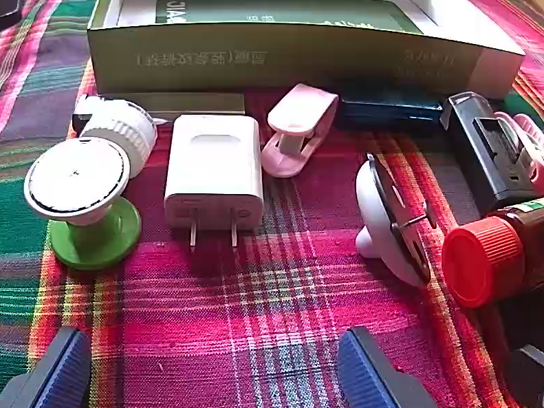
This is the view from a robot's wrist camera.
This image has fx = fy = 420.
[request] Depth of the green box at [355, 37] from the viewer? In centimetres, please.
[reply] ~18 cm
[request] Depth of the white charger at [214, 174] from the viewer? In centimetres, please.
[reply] ~14 cm
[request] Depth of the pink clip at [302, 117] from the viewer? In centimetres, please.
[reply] ~15 cm
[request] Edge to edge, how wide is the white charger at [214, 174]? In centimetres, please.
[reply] ~3 cm
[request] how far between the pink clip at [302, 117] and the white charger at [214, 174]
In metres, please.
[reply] ~0.04 m
